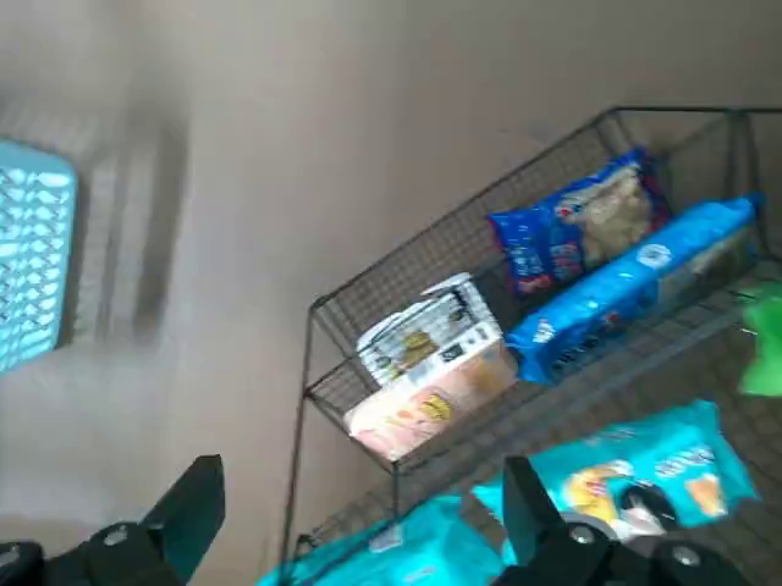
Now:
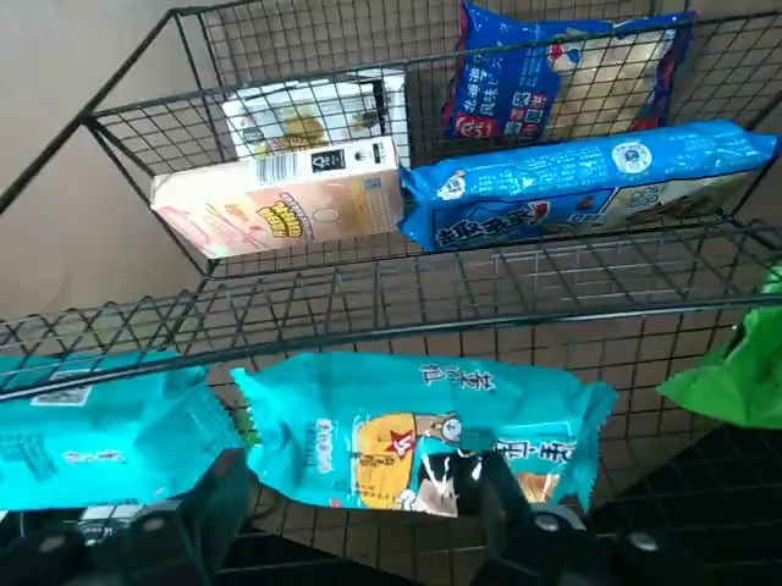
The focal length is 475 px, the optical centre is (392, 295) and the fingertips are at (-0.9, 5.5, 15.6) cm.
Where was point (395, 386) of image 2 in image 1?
[572, 459]
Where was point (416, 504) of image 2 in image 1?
[628, 530]
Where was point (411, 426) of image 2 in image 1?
[595, 475]
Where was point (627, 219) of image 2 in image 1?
[681, 294]
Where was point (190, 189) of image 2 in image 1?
[372, 412]
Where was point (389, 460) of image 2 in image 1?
[594, 503]
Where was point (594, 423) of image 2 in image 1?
[711, 427]
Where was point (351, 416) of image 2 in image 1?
[557, 484]
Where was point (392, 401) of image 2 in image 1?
[575, 467]
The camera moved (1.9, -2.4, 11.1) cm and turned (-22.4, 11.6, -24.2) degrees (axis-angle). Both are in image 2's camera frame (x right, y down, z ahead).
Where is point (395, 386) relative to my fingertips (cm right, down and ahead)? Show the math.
Same point in image 1: (572, 459)
Lens distortion: small
Corrected for the turn = (572, 459) rotated by (22.4, -11.6, 24.2) degrees = (425, 302)
Shift in y = 302 - 386 = -84 px
Pixels from centre = 302 - 295 = 7 px
Depth = (focal length * move down - pixels from centre * move ahead) / shift = (475 * (-2.4) - 7 * 11.1) / (-84) = (-1140 - 77.7) / (-84) = -1217.7 / (-84) = 14.5 cm
Right of the camera = (x - centre x) * depth / focal length = (395 - 392) * 14.5 / 475 = 0.1 cm
Down from the camera = (y - centre y) * depth / focal length = (386 - 295) * 14.5 / 475 = 2.8 cm
From the fingertips = (right, down, depth) - fingertips = (0.1, 2.8, 14.5) - (-0.9, 5.5, 15.6) = (1.0, -2.7, -1.1) cm
Between the fingers? no
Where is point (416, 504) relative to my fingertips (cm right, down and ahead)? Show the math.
Same point in image 1: (628, 530)
Lens distortion: small
Corrected for the turn = (628, 530) rotated by (22.4, -11.6, 24.2) degrees = (439, 368)
Shift in y = 368 - 504 = -136 px
Pixels from centre = 368 - 295 = 73 px
Depth = (focal length * move down - pixels from centre * move ahead) / shift = (475 * (-2.4) - 73 * 11.1) / (-136) = (-1140 - 810.3) / (-136) = -1950.3 / (-136) = 14.3 cm
Right of the camera = (x - centre x) * depth / focal length = (416 - 392) * 14.3 / 475 = 0.7 cm
Down from the camera = (y - centre y) * depth / focal length = (504 - 295) * 14.3 / 475 = 6.3 cm
From the fingertips = (right, down, depth) - fingertips = (0.7, 6.3, 14.3) - (-0.9, 5.5, 15.6) = (1.6, 0.8, -1.3) cm
Between the fingers? yes
